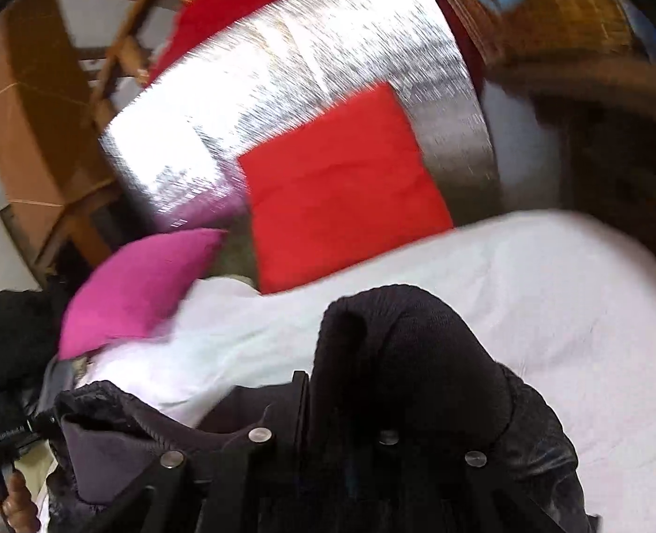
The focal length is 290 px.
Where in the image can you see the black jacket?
(409,348)

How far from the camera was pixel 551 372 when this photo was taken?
0.547 ft

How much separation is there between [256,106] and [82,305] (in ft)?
1.87

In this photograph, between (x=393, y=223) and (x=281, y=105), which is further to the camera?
(x=281, y=105)

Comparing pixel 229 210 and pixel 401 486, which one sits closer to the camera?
pixel 401 486

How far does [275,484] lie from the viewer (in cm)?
6.0

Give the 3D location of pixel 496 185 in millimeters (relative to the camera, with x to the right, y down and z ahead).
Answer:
(406, -210, 600)

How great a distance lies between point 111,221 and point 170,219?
0.643ft

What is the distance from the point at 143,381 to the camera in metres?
0.37

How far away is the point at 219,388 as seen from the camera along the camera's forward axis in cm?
33.3

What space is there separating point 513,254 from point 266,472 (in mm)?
360

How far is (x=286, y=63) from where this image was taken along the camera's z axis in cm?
52.9

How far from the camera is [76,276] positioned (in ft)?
2.08

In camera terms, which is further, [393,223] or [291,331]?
[393,223]

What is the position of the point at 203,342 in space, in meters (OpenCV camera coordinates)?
(-0.185, 0.108, 0.389)

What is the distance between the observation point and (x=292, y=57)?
521 mm

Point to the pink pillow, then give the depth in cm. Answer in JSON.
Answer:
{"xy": [142, 292], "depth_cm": 39.5}

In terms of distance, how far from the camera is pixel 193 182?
70.1cm

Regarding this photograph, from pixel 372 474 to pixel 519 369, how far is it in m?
0.18
